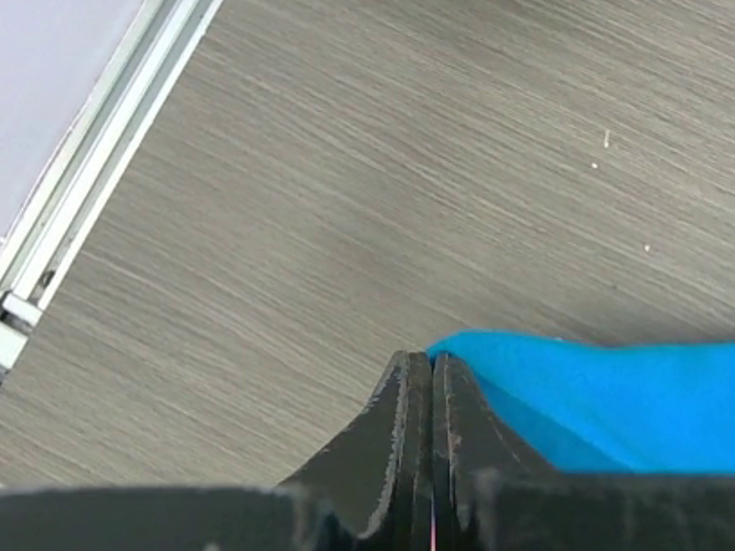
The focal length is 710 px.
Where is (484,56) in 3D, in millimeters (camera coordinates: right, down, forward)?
(69, -128, 412)

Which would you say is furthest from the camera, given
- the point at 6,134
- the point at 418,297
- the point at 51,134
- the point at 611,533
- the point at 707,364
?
the point at 51,134

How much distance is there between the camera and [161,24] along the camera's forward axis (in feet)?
1.518

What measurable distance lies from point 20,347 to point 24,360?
0.018m

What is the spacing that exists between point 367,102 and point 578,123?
12.3 centimetres

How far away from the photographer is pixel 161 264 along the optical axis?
1.388ft

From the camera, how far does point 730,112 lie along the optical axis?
1.270 feet

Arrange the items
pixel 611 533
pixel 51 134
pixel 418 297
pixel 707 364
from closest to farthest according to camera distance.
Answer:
pixel 611 533
pixel 707 364
pixel 418 297
pixel 51 134

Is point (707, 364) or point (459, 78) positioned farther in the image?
point (459, 78)

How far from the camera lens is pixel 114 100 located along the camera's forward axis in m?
0.464

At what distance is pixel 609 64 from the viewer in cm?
40.1

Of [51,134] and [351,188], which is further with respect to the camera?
[51,134]

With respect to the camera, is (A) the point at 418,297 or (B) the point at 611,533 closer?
(B) the point at 611,533

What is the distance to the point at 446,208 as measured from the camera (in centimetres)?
40.4

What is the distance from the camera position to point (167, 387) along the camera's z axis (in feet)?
1.357

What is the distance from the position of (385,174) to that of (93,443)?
22.5cm

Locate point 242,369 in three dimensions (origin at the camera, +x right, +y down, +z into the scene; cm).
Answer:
(-6.9, 5.3, 40.9)

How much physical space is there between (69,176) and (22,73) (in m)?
0.066

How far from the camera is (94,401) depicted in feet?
1.373

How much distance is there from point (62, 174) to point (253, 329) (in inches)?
6.61

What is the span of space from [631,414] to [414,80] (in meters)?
0.224

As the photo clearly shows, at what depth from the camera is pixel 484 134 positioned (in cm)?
40.6

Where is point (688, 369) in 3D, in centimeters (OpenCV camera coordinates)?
(16.7, 4.9, 35.1)
